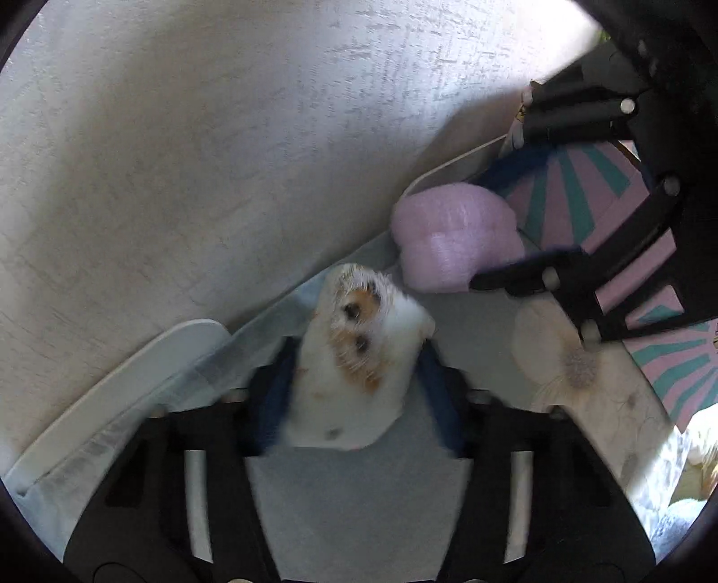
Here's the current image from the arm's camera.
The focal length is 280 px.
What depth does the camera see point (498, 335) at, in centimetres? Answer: 16.1 centimetres
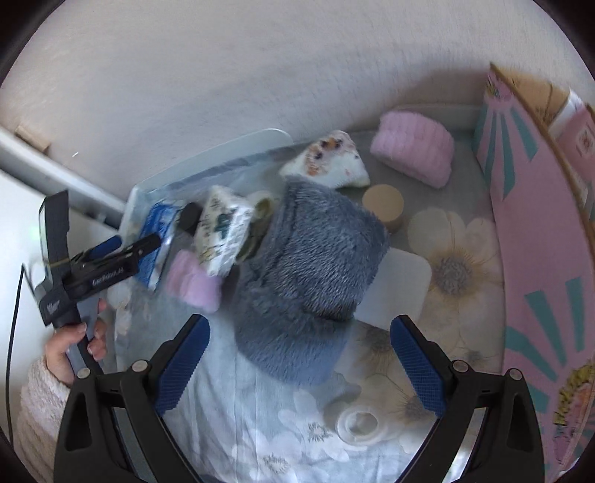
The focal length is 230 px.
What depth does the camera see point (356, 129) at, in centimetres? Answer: 19.8 centimetres
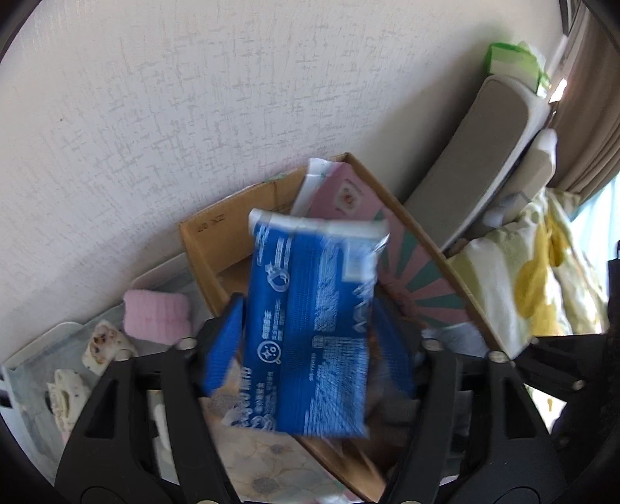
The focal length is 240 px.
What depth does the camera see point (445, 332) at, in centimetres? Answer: 18.0 centimetres
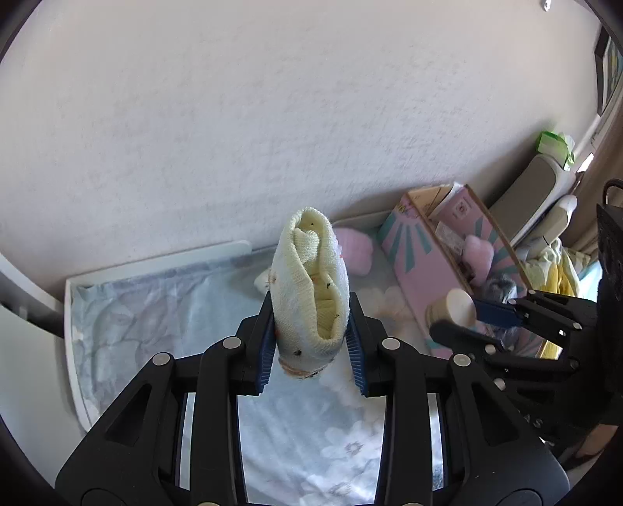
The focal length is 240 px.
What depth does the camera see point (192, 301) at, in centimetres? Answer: 29.2 centimetres
